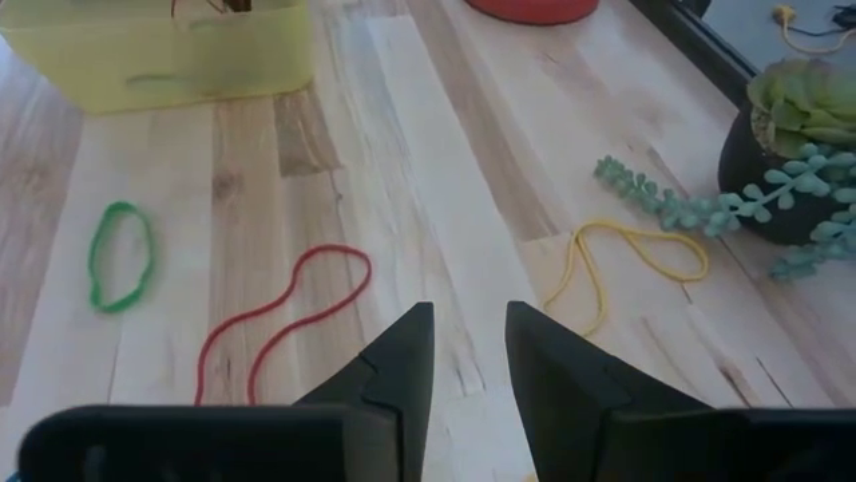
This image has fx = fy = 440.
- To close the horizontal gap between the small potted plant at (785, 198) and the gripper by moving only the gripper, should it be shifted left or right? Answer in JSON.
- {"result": "right"}
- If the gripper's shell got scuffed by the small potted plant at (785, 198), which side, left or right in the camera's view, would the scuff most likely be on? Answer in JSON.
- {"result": "right"}
